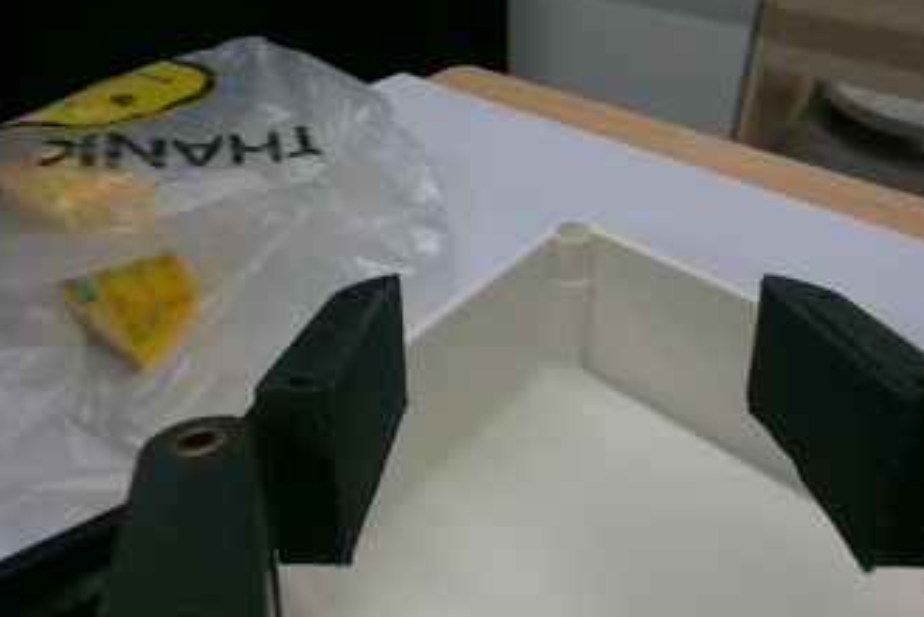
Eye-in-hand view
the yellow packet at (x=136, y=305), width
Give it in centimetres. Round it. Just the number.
6
